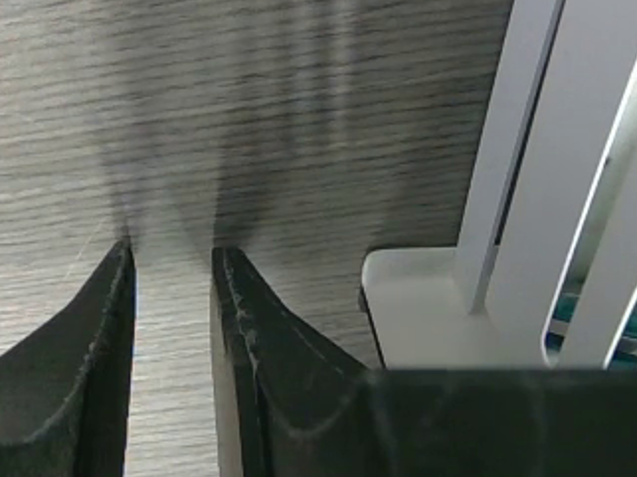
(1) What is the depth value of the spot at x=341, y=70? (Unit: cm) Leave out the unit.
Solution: 12.9
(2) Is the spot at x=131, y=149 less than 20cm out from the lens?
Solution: yes
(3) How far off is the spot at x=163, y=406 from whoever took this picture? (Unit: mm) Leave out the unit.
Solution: 181
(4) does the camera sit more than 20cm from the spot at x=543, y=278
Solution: no
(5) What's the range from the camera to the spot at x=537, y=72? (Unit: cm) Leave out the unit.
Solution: 12.3
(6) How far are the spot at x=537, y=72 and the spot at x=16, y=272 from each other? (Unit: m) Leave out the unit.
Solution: 0.101
